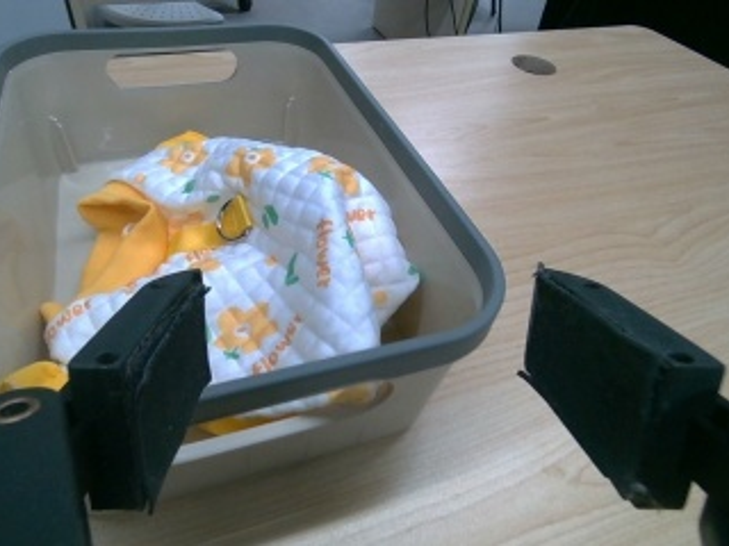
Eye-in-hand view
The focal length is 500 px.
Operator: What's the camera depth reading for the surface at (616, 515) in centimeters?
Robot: The camera depth at the surface at (616, 515) is 22.6cm.
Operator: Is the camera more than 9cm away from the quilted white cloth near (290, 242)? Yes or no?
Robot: yes
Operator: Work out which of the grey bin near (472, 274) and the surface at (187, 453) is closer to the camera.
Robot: Between the grey bin near (472, 274) and the surface at (187, 453), the one closer to the camera is the surface at (187, 453).
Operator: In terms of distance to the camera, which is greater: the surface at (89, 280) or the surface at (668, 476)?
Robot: When the surface at (89, 280) and the surface at (668, 476) are compared by camera distance, the farther is the surface at (89, 280).
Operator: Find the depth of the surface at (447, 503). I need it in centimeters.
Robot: From where the picture was taken, the surface at (447, 503) is about 21.8cm away.
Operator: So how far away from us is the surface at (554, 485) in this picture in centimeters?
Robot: Measured from the camera, the surface at (554, 485) is 23.1cm away.
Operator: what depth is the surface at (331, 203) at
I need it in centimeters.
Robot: The surface at (331, 203) has a depth from the camera of 21.2cm.
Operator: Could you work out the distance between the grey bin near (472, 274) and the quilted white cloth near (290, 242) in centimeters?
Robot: From the grey bin near (472, 274) to the quilted white cloth near (290, 242) it is 7.9cm.
